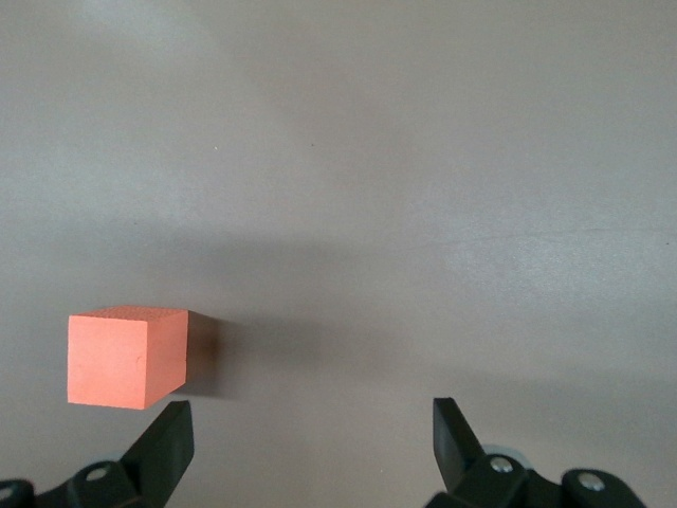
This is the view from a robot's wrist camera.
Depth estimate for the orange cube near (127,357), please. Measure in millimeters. 279 millimeters
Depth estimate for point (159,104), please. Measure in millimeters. 334 millimeters
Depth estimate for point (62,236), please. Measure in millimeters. 346 millimeters
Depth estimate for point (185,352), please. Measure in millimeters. 333 millimeters
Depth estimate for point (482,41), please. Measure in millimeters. 305 millimeters
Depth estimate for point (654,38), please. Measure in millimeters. 292 millimeters
